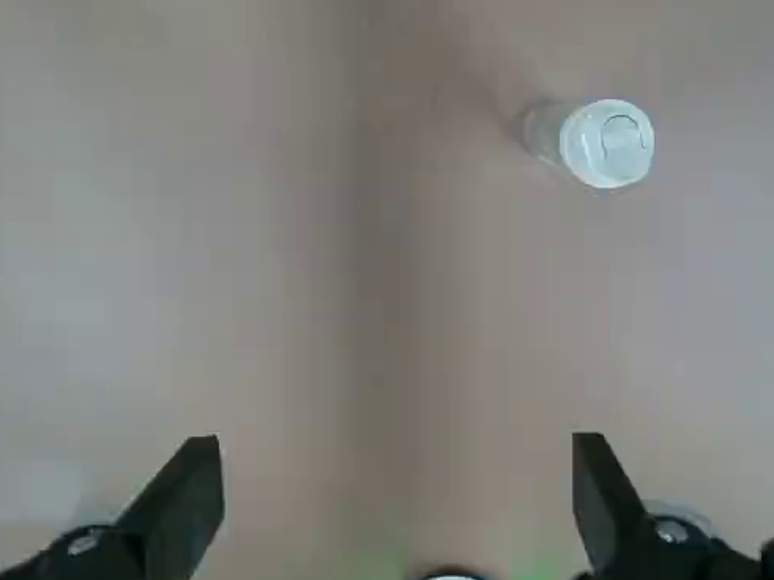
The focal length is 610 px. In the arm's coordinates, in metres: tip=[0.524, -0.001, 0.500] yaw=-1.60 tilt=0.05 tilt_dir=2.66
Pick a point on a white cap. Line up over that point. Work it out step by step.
White cap: pixel (607, 139)
Where the gripper would land: (440, 199)
Error right in the picture ~ 0.110 m
Error up in the picture ~ 0.068 m
Picture right, in the arm's axes = (cos(yaw), sin(yaw)) = (cos(-1.60), sin(-1.60)) = (-0.029, -1.000)
Picture up, in the arm's axes = (-sin(yaw), cos(yaw)) = (1.000, -0.029)
Move = error right * picture right + error up * picture up = 0.110 * (-0.029, -1.000) + 0.068 * (1.000, -0.029) = (0.065, -0.112) m
Target = tip + move = (0.524, -0.001) + (0.065, -0.112) = (0.589, -0.113) m
Distance to move = sqrt(0.065**2 + (-0.112)**2) = 0.129 m
Lined up to begin with (within 0.02 m)? 0.129 >= 0.02, so no
